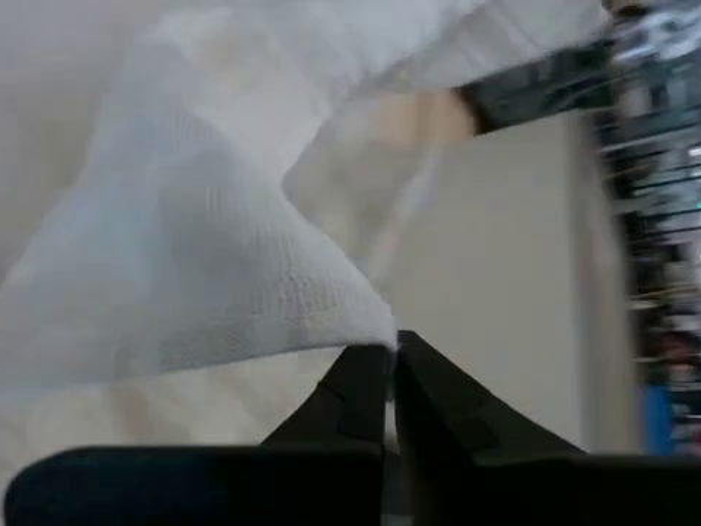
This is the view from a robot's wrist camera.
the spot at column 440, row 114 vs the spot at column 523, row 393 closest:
the spot at column 523, row 393
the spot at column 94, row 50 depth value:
10.6in
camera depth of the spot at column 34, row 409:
8.6in
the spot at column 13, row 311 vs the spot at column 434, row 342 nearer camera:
the spot at column 13, row 311
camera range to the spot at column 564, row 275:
14.2in
